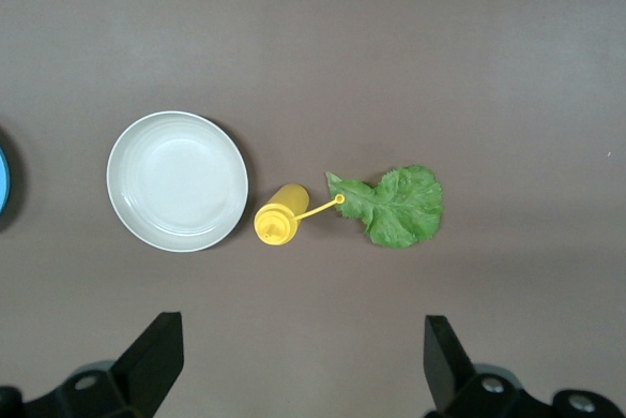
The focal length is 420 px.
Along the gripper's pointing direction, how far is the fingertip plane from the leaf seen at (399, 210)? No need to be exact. 16 in.
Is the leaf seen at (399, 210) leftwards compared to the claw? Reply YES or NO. NO.
